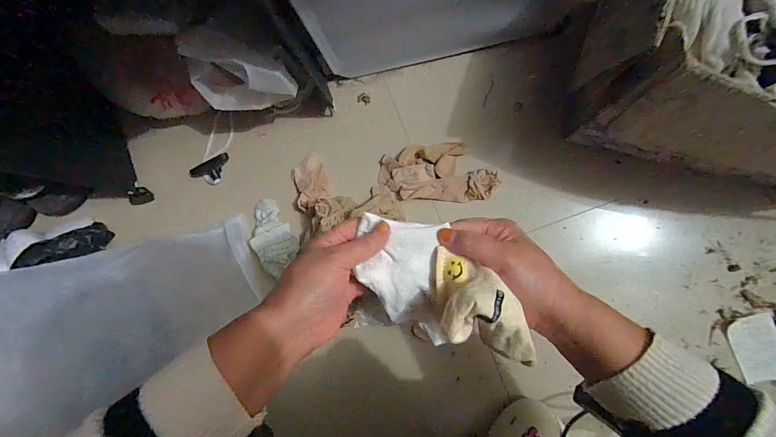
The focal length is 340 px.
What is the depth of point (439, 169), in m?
0.509
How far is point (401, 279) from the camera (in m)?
0.287
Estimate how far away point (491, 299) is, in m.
0.246
